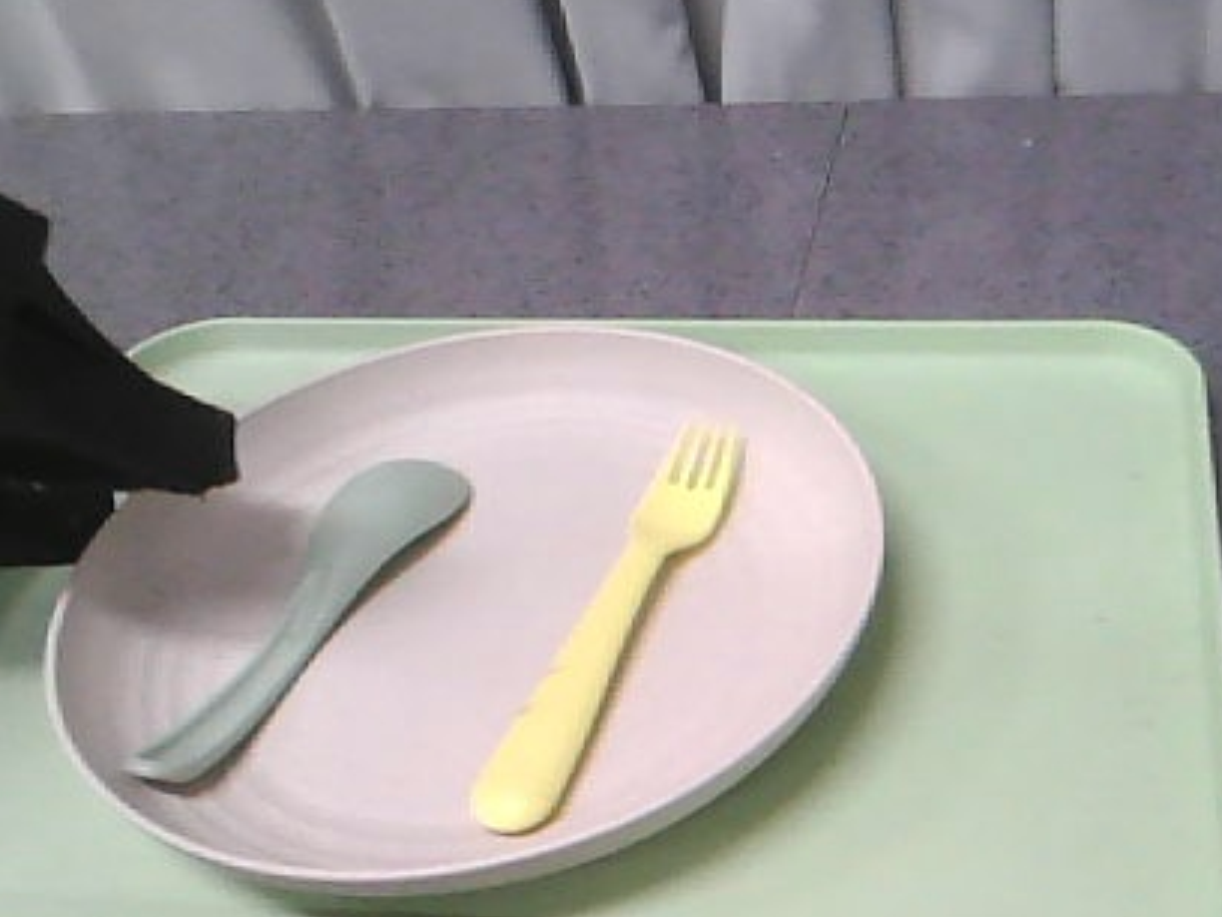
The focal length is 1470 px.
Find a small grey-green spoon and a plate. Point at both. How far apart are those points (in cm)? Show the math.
Small grey-green spoon: at (396, 504), depth ≈ 45.1 cm
Plate: at (555, 418), depth ≈ 48.8 cm
Difference across the image ≈ 5.3 cm
Depth difference = 48.8 - 45.1 = 3.7 cm
Distance = sqrt(difference across the image^2 + depth difference^2) = sqrt(5.3^2 + 3.7^2) = 6.5 cm
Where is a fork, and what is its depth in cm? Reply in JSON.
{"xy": [522, 783], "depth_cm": 37.2}
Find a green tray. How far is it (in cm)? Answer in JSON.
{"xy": [1007, 819], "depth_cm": 36.3}
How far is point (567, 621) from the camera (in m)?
0.430
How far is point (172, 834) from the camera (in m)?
0.349
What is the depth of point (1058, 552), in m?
0.433
